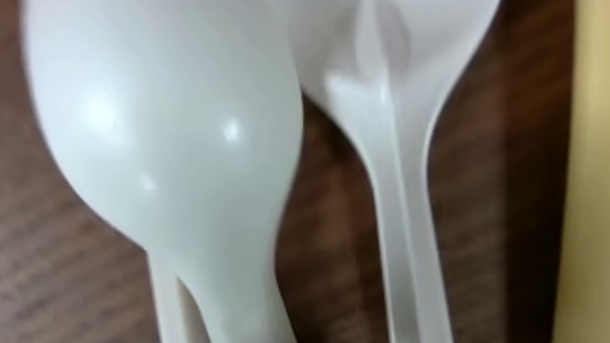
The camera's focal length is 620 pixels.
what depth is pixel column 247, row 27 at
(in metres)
~0.081 m.
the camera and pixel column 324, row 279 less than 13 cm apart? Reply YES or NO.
YES.
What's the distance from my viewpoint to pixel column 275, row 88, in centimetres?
~8.2 cm.
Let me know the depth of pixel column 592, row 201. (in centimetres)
~9.0 cm.
